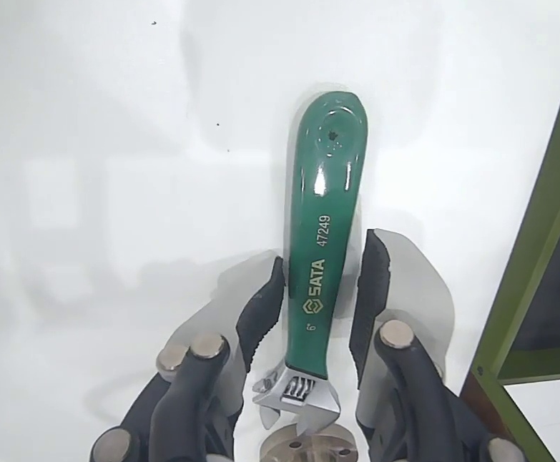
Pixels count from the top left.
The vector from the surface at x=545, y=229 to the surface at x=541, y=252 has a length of 24 mm.
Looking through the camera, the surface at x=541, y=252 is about 298 mm away.
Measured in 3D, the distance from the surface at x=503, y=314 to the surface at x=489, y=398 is 114 mm.
